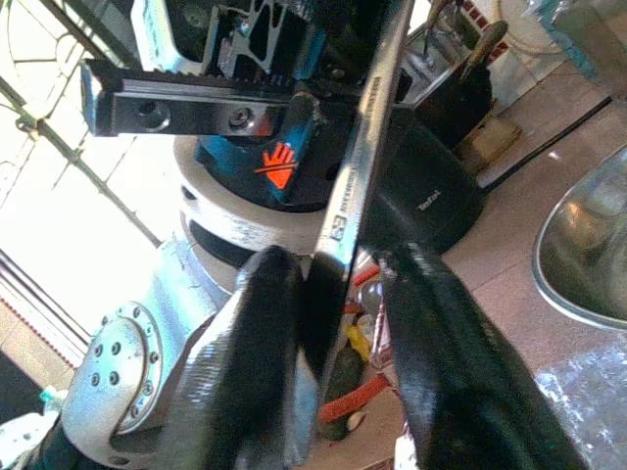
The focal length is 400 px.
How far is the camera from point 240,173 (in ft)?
0.365

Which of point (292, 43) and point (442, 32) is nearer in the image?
point (292, 43)

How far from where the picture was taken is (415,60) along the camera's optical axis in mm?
529

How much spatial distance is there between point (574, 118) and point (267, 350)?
1.650 feet

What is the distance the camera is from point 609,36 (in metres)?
0.287

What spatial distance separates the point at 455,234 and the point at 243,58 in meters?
0.351

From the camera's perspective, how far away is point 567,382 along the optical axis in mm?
179

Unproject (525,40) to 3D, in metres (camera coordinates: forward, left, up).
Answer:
(0.673, -0.365, 0.325)

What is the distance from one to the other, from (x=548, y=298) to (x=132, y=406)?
19.8 centimetres

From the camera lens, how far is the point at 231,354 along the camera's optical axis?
6.1cm

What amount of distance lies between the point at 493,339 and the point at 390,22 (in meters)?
0.070

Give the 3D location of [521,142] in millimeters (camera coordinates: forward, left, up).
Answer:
(517, -275, 114)

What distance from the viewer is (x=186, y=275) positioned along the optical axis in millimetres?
150

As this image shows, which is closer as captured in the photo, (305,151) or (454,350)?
(454,350)

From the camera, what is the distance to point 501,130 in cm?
54.8

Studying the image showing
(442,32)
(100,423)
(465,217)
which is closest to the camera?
(100,423)

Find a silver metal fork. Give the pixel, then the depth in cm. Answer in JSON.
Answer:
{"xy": [358, 167], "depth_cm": 8.9}

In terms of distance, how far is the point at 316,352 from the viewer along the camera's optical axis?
90 mm
